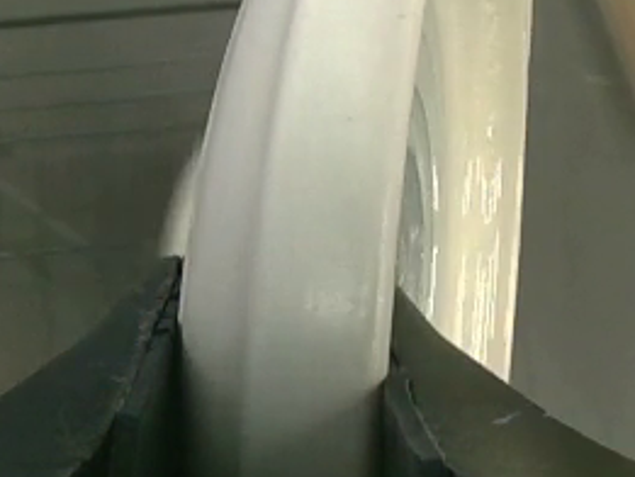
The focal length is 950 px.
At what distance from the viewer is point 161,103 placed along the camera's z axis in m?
0.524

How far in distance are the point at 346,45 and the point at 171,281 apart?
45 millimetres

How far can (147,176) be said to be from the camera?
1.684 ft

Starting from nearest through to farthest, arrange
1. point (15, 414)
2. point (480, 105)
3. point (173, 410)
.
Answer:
point (15, 414), point (173, 410), point (480, 105)

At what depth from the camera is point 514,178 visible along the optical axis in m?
0.251

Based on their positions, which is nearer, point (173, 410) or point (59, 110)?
point (173, 410)

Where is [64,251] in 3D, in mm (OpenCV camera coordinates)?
(-134, 7, 500)

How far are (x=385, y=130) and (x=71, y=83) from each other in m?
0.456

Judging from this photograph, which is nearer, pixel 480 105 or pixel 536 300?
pixel 480 105

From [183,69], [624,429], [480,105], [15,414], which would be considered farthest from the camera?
[183,69]

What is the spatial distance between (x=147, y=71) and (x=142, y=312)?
1.413 ft

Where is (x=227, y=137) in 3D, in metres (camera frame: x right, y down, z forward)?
(-0.010, -0.011, 0.106)

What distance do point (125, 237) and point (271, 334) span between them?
16.51 inches

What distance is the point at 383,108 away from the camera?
0.099 meters

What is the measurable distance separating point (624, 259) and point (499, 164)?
29.3 centimetres

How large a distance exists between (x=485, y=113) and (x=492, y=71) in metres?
0.011

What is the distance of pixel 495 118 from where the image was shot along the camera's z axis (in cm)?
24.4

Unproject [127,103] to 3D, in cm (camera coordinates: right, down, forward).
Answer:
(-10.6, -7.6, 52.3)

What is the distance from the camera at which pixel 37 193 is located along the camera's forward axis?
1.666 feet

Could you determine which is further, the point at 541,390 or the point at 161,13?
the point at 161,13

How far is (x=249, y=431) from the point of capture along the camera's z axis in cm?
9.7

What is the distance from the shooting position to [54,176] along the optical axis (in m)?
0.511

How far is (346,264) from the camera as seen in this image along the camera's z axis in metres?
0.097
